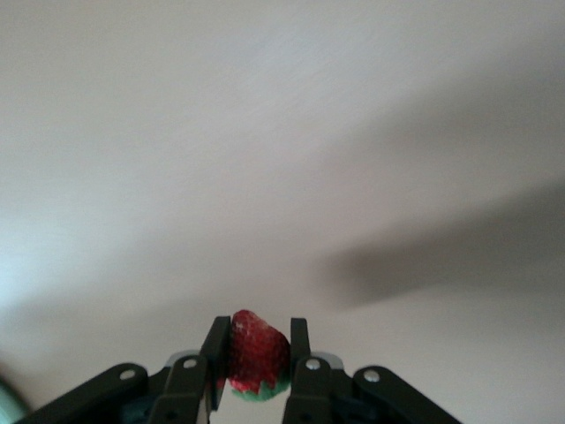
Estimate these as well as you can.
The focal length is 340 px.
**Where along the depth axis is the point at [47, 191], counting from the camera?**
30 centimetres

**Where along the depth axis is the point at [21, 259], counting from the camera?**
34 centimetres

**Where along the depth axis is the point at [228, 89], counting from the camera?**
21 centimetres

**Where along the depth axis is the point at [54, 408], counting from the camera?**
10 centimetres

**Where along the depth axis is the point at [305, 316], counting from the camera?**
24 centimetres

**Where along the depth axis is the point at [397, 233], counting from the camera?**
20 centimetres

